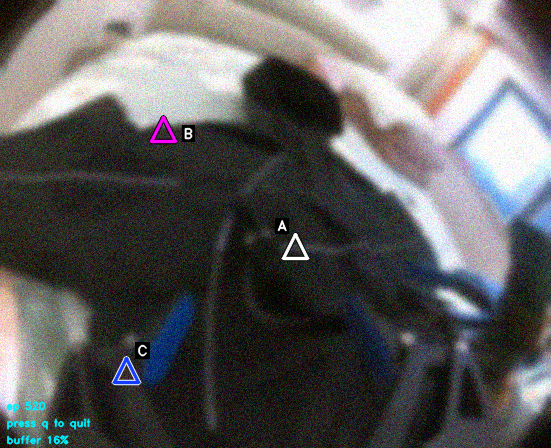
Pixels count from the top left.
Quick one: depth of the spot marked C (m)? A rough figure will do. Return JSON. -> {"answer_m": 0.05}
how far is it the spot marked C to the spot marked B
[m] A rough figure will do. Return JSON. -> {"answer_m": 0.26}
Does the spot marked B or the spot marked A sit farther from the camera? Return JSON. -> {"answer": "spot marked B"}
